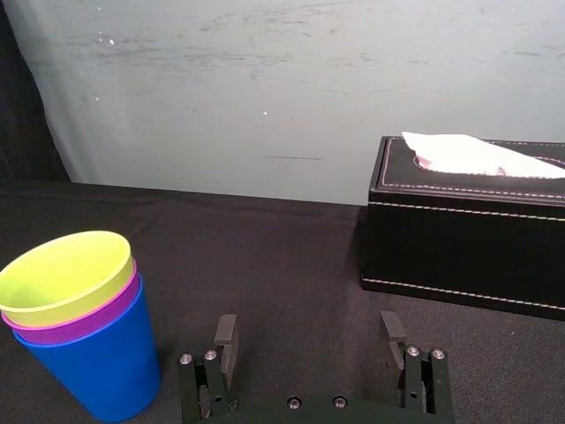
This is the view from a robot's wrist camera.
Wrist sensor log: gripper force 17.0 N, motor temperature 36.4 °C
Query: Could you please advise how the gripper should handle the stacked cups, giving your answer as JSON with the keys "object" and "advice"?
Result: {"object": "stacked cups", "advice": "Grip gently around the outside of the lowest cup and keep the stack upright so the cups stay nested."}
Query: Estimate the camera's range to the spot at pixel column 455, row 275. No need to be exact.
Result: Maybe 264 millimetres.
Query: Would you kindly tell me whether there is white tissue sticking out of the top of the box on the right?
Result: Yes, white tissue is sticking out of the top of the box.
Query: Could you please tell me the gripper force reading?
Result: 17.0 N
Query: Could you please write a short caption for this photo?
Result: Stacked cups and a tissue box on black cloth
